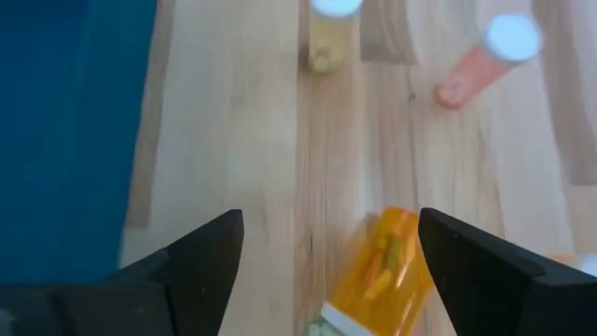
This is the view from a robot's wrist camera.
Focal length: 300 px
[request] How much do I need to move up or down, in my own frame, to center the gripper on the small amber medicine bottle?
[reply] 4.8 centimeters down
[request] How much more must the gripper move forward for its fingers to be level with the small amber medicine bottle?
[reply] about 3.2 centimeters
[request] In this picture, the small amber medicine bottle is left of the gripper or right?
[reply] right
